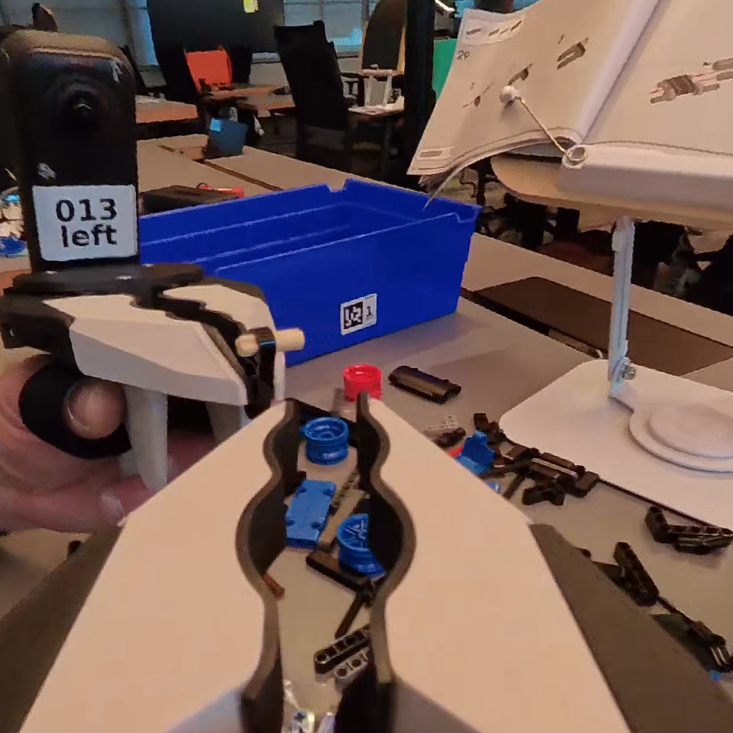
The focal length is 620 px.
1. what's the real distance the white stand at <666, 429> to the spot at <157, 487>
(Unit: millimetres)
~359 millimeters
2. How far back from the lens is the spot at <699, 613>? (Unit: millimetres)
~293 millimeters
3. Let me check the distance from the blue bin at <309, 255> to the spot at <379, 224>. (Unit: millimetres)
~247 millimeters
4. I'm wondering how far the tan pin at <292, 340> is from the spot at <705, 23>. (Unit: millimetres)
~351 millimeters
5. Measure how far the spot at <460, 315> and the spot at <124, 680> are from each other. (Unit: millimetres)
~605 millimeters
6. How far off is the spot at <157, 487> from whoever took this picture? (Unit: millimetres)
~185 millimeters
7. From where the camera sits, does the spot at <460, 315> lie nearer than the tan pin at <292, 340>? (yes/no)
no
